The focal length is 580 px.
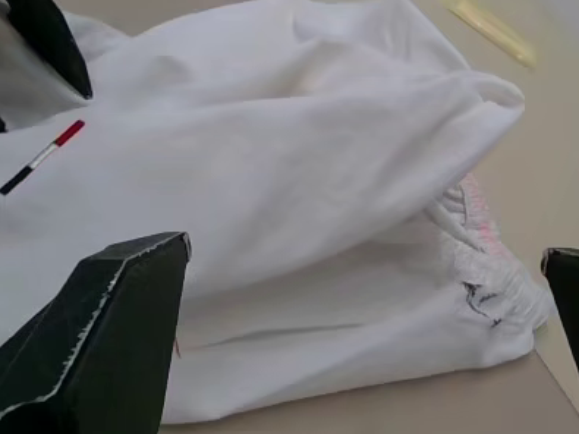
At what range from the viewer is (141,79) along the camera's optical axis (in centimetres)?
30.8

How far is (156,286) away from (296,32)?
0.300 meters

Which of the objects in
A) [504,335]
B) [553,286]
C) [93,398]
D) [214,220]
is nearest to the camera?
[93,398]

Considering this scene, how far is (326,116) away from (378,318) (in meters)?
0.101

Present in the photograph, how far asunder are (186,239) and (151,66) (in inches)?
8.95

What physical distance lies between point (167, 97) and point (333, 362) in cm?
15.6

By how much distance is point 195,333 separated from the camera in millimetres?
238

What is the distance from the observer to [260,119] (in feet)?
0.749

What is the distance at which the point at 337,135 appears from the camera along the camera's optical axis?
0.232 m

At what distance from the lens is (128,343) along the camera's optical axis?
72 millimetres

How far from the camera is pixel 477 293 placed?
302 mm

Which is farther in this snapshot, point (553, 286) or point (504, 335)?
point (504, 335)

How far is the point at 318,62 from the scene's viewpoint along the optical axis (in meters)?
0.288

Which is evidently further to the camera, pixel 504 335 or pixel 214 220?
pixel 504 335

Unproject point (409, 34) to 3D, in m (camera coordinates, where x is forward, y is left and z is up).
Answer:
(0.339, -0.071, 0.108)

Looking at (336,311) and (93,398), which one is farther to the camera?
(336,311)

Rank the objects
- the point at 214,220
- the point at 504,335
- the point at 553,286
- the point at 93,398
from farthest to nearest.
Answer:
the point at 504,335
the point at 214,220
the point at 553,286
the point at 93,398

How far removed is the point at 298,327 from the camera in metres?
0.255

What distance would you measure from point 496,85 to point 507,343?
0.137 meters

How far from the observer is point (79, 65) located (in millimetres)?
291

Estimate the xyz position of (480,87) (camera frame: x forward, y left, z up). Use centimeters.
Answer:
(25.6, -8.6, 5.9)

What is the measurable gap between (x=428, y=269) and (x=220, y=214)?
0.133 m

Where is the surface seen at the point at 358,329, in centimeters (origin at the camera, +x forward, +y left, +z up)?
(26.5, -3.2, -5.2)
